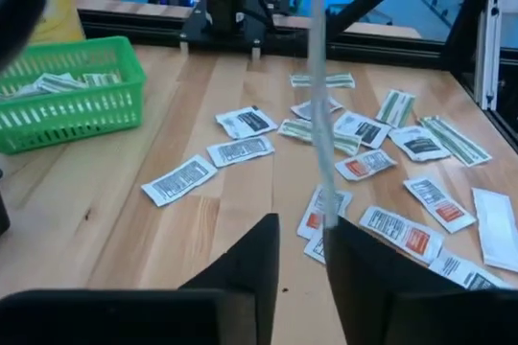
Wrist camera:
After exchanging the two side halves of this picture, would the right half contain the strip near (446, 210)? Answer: No.
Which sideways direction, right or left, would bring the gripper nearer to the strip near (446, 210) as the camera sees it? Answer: Right.
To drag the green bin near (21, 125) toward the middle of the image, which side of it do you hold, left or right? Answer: Right.
